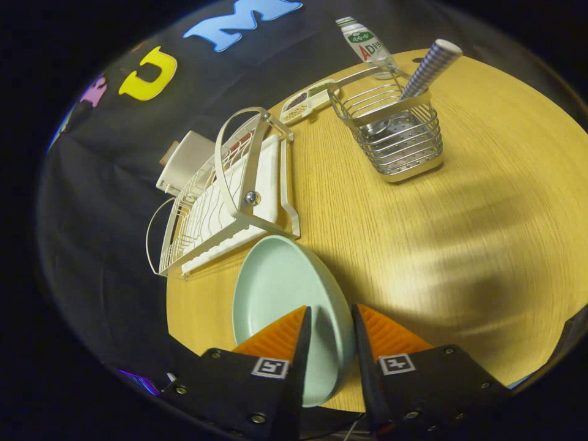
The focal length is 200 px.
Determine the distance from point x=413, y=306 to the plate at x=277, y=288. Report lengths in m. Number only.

0.145

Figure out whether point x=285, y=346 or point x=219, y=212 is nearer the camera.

point x=285, y=346

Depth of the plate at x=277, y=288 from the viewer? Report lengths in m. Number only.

0.215

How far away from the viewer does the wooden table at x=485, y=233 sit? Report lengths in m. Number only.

0.106

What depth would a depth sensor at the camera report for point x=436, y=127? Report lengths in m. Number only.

0.122

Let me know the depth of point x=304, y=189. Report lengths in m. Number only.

0.274

